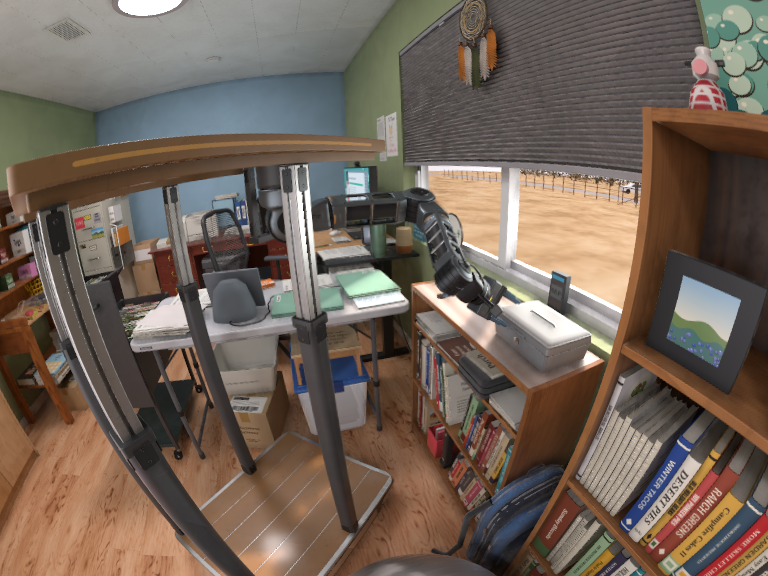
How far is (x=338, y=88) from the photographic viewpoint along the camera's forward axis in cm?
329.7

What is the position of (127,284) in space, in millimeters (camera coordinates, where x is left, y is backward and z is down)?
(2575, -2646, -35)

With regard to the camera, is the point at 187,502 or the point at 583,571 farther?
the point at 583,571

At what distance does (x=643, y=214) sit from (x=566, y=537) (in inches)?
28.43

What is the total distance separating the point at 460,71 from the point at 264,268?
320.5 cm

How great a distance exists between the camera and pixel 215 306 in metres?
1.214

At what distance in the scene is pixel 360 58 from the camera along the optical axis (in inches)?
99.82

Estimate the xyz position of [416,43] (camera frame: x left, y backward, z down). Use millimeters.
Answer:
(-183, -1511, -1373)

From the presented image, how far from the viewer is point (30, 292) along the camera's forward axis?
1551mm

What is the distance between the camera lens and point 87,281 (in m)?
2.169

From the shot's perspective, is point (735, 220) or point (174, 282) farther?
point (174, 282)

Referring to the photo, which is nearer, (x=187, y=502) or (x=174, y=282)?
(x=187, y=502)

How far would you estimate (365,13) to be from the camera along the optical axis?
1777 millimetres

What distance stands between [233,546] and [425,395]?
3.284 feet

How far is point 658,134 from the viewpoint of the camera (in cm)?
31.2

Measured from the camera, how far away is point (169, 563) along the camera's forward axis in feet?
2.606

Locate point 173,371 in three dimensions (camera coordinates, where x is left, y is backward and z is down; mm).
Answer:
(1577, -2092, 626)

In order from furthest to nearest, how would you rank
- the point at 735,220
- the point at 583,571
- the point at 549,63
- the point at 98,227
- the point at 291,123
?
the point at 291,123 → the point at 98,227 → the point at 549,63 → the point at 583,571 → the point at 735,220

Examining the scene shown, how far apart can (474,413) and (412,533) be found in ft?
1.903

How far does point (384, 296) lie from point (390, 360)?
95.4 cm

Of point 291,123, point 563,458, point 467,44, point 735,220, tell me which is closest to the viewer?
point 735,220

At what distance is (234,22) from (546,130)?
2168 mm

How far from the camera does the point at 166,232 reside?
3246 millimetres
